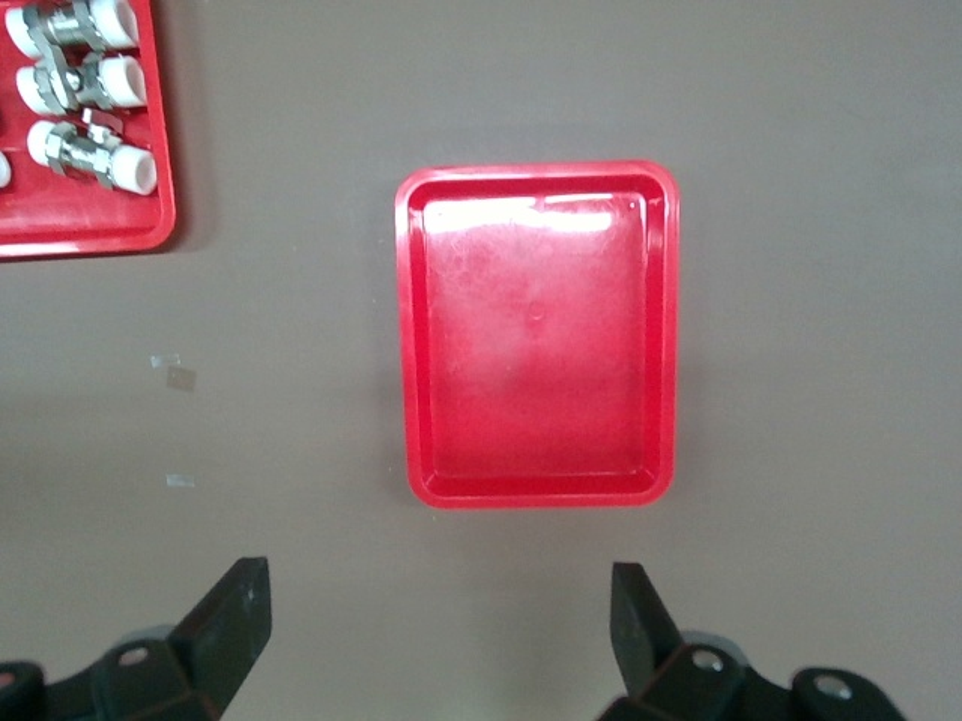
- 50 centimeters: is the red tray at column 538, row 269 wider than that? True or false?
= false
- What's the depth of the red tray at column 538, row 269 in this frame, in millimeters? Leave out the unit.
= 574
